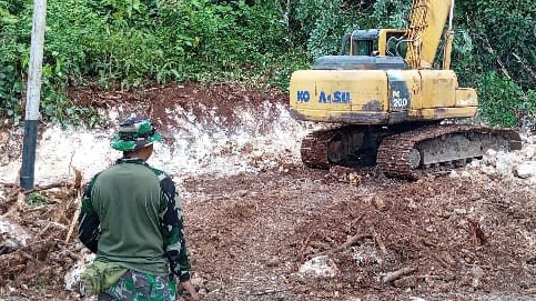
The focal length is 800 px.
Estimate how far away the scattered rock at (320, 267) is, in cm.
762.1
